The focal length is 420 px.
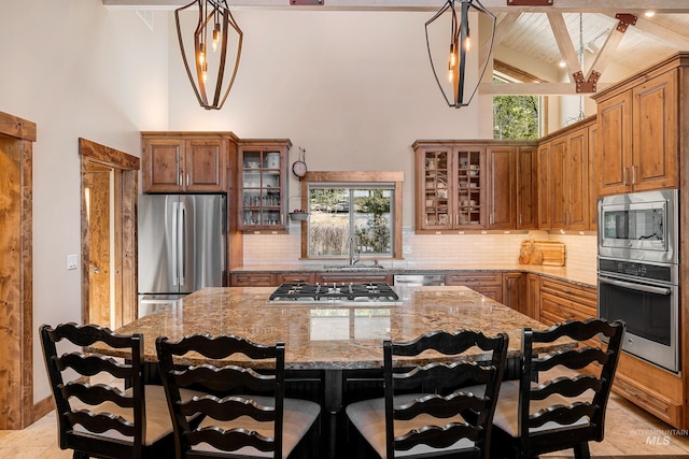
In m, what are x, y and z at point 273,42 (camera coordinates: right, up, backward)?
(-0.96, 2.55, -5.67)

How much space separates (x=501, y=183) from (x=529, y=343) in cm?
421

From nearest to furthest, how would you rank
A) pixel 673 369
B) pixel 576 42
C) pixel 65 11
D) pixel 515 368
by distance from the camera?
pixel 515 368 → pixel 673 369 → pixel 65 11 → pixel 576 42

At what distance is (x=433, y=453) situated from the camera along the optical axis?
151cm

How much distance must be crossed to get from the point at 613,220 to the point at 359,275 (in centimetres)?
263

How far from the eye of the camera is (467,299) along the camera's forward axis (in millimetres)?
2826

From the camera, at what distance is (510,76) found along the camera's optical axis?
22.5 ft

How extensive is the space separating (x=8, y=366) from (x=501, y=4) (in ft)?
16.3

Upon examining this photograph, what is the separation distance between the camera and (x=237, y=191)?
17.2ft

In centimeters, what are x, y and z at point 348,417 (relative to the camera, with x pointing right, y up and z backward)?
(2, -84, -185)

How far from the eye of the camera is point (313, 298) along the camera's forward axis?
8.98 ft

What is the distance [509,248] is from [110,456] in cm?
521

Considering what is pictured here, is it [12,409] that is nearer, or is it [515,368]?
[515,368]

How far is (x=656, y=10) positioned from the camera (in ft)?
12.7

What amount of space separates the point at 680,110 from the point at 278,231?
4.19 meters

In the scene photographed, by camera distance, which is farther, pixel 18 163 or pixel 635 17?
pixel 635 17

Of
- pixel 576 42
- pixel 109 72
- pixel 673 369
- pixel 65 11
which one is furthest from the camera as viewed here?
pixel 576 42

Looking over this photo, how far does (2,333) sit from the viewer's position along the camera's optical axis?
297 cm

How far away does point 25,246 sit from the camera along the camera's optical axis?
3006mm

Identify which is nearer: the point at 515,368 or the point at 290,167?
the point at 515,368

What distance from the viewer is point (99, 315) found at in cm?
496

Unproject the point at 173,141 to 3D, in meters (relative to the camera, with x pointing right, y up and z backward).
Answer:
(-1.99, 1.03, -4.85)

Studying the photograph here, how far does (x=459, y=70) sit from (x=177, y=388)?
1946mm
